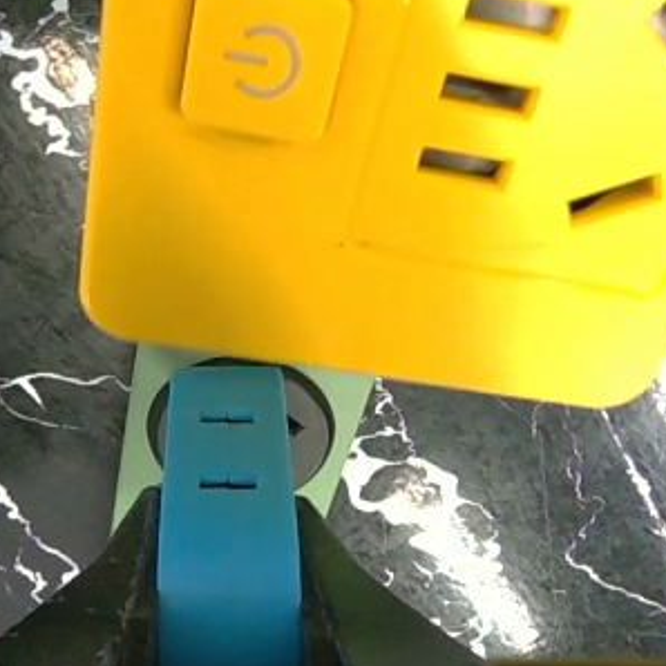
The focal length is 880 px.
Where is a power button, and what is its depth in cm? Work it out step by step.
Position in the image: (269, 54)
Edges: (191, 40), (340, 68)
Size in the image = sqrt((340 - 191)**2 + (68 - 40)**2) = 152 px
True size ~ 1.2 cm
Distance from the camera = focal length * true size / size in the image = 880 * 1.2 / 152 = 6.9 cm
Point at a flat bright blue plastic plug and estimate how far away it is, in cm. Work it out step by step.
Position in the image: (229, 664)
Edges: (157, 615), (302, 615)
Size in the image = 302 - 157 = 145 px
True size ~ 1.7 cm
Distance from the camera = focal length * true size / size in the image = 880 * 1.7 / 145 = 10.3 cm
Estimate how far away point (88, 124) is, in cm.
16.6
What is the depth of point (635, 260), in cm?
8.0
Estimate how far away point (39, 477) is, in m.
0.22
